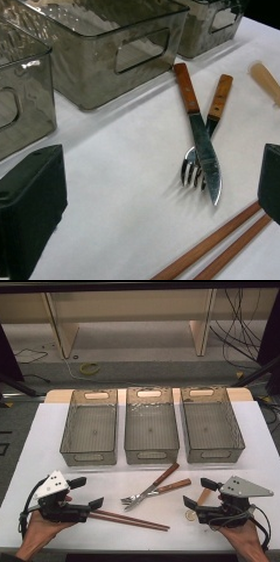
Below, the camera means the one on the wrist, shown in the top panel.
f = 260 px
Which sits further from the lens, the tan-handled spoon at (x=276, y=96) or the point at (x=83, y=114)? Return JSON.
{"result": "tan-handled spoon at (x=276, y=96)"}
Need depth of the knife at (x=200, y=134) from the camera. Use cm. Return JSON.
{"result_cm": 24.2}
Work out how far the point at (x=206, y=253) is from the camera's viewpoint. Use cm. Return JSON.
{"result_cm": 17.0}
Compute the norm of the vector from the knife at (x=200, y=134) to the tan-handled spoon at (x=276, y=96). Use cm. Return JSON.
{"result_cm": 14.0}
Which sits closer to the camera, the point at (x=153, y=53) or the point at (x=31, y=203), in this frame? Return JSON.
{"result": "point at (x=31, y=203)"}
